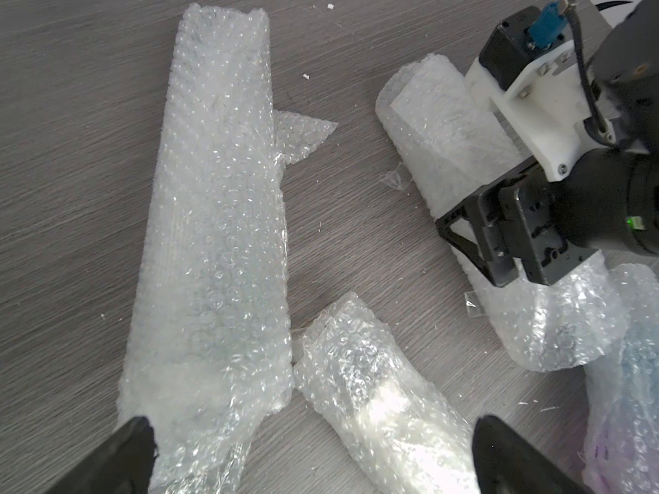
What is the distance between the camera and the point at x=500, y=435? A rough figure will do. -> 9 centimeters
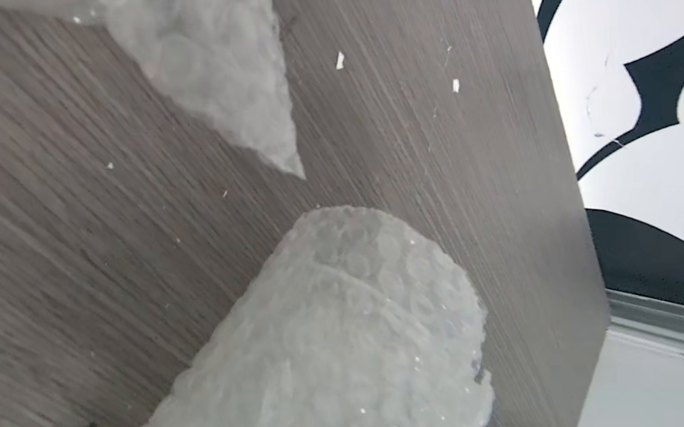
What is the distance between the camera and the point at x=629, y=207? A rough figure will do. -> 53 centimeters
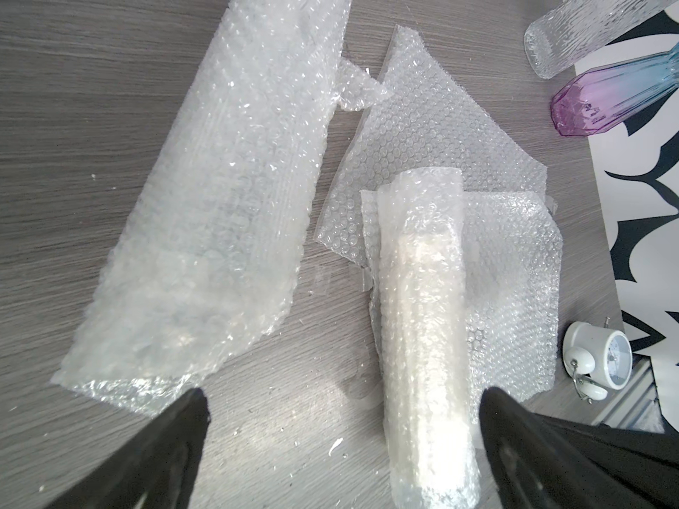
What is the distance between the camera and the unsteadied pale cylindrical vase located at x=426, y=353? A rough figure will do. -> 23 centimeters
